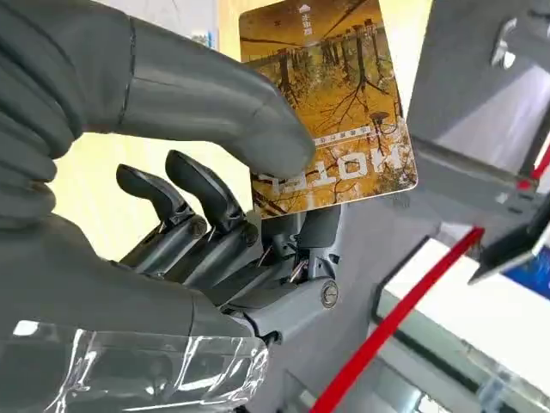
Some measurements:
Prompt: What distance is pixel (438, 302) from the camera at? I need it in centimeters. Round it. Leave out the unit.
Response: 309

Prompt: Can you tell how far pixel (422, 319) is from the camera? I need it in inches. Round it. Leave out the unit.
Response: 122

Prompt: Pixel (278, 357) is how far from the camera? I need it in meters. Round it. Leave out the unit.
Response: 2.58

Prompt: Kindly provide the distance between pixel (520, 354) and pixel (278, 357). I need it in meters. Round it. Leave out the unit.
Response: 1.87

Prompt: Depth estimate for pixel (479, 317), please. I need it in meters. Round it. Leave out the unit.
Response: 2.94

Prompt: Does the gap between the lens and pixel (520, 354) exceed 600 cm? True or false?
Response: False

